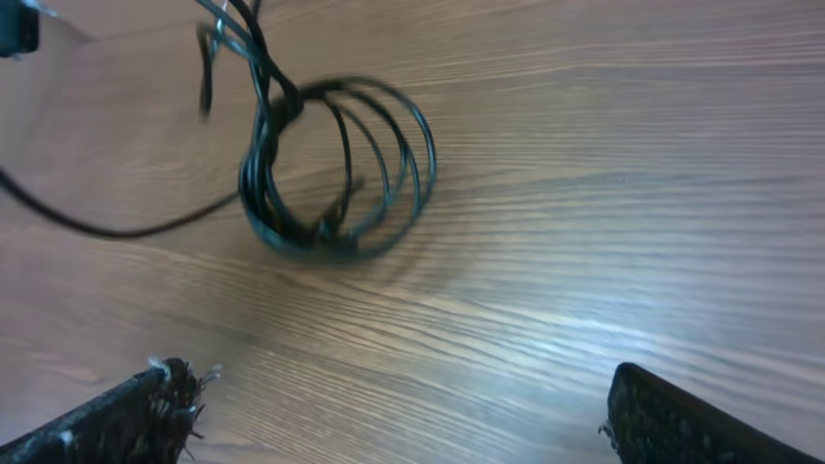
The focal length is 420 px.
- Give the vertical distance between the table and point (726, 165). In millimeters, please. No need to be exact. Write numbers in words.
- Zero millimetres
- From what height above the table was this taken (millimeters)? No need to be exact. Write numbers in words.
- Three hundred thirty-nine millimetres
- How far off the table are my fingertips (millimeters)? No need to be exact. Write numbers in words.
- Two hundred forty-six millimetres
